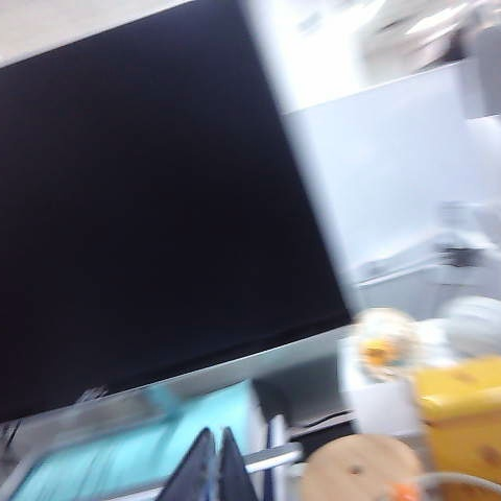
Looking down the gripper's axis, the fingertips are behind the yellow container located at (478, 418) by 18.6 cm.
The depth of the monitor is 41.5 cm.
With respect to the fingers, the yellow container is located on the right.
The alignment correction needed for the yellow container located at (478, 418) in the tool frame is 17.0 cm right and 22.1 cm down.
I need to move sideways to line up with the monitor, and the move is 12.1 cm left.
